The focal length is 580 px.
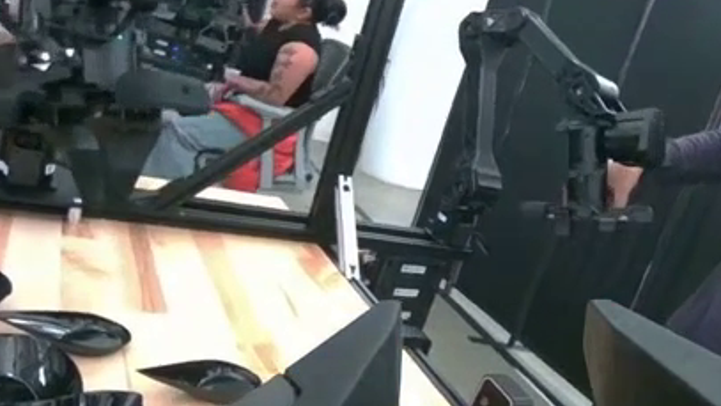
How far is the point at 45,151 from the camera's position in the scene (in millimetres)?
683

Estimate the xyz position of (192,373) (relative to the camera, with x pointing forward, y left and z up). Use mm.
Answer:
(471, 131, -135)

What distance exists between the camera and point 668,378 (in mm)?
69

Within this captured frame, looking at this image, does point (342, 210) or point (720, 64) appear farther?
point (720, 64)

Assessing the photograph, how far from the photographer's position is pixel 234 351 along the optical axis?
0.543 metres

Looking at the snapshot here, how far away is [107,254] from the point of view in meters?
0.638

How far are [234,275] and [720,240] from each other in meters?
1.663

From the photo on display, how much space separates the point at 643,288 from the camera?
192.4cm

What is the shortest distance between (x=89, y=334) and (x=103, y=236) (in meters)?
0.211

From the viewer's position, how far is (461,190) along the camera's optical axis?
90.7cm

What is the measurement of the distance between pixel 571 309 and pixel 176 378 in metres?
2.008

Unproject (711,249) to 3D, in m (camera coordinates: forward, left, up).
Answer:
(1.733, -1.152, -0.150)

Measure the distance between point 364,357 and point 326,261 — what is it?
72.7 centimetres

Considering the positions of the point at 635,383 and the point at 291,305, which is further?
the point at 291,305

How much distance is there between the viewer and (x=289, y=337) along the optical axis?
59.4cm

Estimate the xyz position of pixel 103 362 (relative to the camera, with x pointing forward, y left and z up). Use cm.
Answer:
(47.5, 19.8, -12.6)

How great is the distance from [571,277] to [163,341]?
77.81 inches

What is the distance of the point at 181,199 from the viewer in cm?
78.3

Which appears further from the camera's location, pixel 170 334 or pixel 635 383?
pixel 170 334

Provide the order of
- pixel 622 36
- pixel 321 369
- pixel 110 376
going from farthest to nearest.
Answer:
1. pixel 622 36
2. pixel 110 376
3. pixel 321 369

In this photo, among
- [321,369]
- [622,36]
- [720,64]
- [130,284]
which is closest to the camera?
[321,369]

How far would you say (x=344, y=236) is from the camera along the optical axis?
799 mm

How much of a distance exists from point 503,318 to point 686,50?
1.327m
